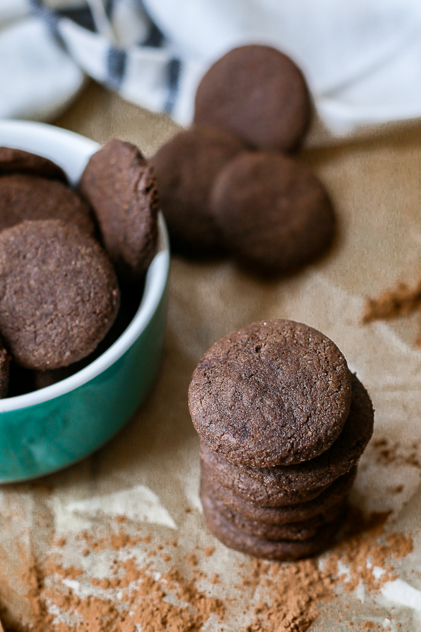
[request] Where along the depth axis is the spot at (406,320), counting from the camera? Roughly is fine.
[reply] 17 inches
[request] Estimate how far the chocolate cookie at (270,394) lies from the spot at (98,530) in the physical scene. Roughly is fine.
[reply] 4 inches
[request] At what distance from the camera does the chocolate cookie at (270,394) appear? Roughly is fine.
[reply] 13 inches
[request] quick q: the stack of chocolate cookie at (277,438) under 6 inches from the cam? Return a boolean.
[reply] false
